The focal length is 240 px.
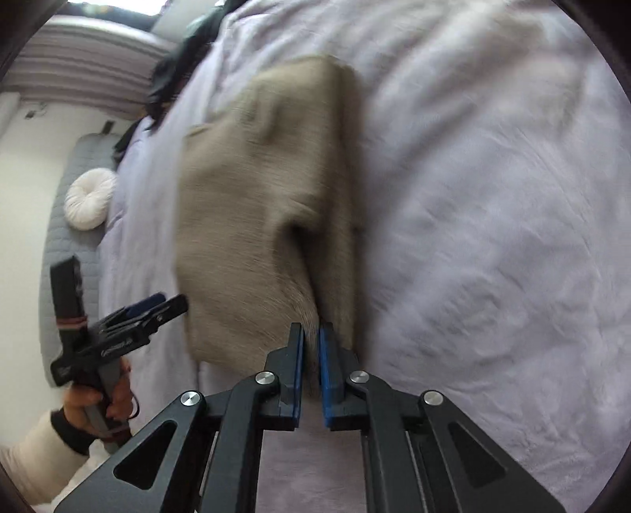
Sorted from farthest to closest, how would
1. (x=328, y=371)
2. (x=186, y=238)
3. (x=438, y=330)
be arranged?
(x=186, y=238), (x=438, y=330), (x=328, y=371)

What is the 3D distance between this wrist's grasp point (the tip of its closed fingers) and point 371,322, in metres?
0.037

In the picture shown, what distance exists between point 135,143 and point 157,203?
1.008 metres

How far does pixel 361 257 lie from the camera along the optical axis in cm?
15.0

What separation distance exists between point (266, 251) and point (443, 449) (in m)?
0.143

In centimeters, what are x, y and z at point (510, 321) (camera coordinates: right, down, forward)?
(10.1, 2.7, 8.9)

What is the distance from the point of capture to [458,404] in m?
0.096

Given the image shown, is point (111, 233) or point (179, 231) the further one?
point (111, 233)

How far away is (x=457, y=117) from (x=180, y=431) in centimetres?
19.7

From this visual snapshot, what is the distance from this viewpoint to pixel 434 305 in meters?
0.121

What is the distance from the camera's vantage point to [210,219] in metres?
0.192

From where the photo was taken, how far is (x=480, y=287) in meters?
0.107

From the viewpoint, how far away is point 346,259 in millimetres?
140

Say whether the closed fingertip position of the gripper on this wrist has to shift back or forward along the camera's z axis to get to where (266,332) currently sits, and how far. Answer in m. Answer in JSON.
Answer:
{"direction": "forward", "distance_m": 0.027}

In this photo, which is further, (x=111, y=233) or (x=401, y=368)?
(x=111, y=233)

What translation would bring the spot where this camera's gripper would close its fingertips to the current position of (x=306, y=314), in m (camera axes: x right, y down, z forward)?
(-0.003, -0.011, 0.002)

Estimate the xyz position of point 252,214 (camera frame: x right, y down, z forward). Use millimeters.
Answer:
(-41, -38, 167)

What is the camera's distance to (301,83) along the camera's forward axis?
142 mm

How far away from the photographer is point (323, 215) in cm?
14.0

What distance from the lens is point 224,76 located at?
12.81 inches

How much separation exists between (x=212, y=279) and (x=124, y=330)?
0.121 metres

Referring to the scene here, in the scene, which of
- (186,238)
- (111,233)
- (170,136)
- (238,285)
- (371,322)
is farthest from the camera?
(111,233)

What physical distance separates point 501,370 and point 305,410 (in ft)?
0.447

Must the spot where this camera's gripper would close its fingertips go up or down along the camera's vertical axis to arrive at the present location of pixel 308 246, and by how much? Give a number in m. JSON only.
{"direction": "up", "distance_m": 0.050}

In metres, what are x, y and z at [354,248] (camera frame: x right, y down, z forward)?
(0.029, -0.013, 0.153)

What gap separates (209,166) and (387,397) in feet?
0.712

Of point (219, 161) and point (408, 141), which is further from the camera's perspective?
point (219, 161)
